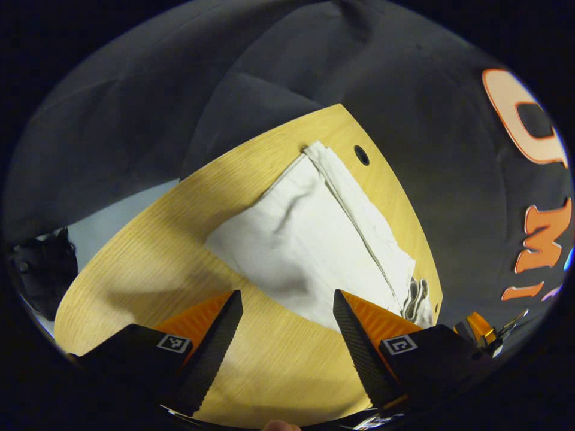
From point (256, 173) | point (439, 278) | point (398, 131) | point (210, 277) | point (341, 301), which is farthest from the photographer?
point (439, 278)

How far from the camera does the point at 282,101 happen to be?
1.409 ft

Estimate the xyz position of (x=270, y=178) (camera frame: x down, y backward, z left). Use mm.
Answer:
(-58, -258, 23)

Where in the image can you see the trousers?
(312, 239)

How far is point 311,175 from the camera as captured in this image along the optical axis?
301mm

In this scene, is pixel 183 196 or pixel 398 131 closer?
pixel 183 196

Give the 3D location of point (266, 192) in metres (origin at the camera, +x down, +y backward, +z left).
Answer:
(-0.033, -0.241, 0.027)

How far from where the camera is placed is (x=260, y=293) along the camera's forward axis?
0.197 meters

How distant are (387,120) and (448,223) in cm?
41.5

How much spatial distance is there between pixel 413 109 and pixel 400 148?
0.138 metres

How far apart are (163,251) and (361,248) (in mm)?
303

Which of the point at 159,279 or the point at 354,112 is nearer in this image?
the point at 159,279

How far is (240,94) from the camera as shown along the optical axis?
37.6cm

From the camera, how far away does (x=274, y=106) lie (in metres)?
0.442

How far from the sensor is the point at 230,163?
0.227 metres

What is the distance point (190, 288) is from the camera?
15.6cm

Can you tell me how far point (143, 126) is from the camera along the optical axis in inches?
12.08

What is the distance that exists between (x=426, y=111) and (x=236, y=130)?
51.5 centimetres
